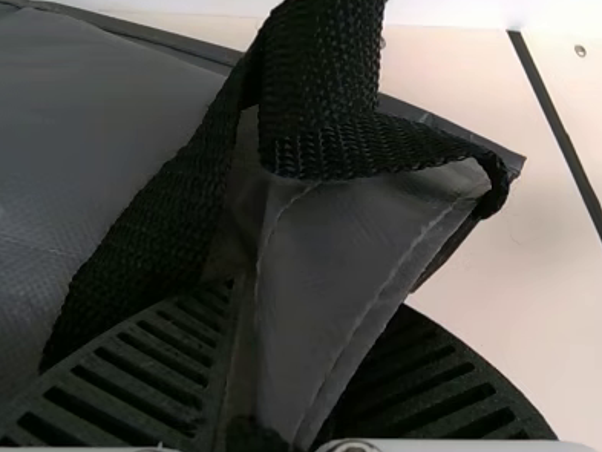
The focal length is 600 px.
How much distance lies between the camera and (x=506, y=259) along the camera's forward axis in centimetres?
44.6

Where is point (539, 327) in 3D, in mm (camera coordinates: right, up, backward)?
(178, -75, -435)

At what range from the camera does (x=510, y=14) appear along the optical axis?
0.534 meters

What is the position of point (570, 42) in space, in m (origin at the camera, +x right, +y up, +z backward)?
(0.273, 0.186, -0.594)

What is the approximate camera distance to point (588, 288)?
470 millimetres

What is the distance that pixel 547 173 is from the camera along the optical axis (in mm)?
503

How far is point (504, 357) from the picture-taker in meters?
0.410

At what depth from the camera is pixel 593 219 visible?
505 mm

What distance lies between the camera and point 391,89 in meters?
0.466

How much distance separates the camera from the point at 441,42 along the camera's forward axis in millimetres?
513

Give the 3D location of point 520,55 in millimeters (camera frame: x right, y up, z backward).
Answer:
(205, 158, -551)

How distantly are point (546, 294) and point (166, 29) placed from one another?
33.7 cm

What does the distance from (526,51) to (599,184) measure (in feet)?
0.470

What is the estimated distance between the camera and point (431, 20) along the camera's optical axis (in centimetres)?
51.0
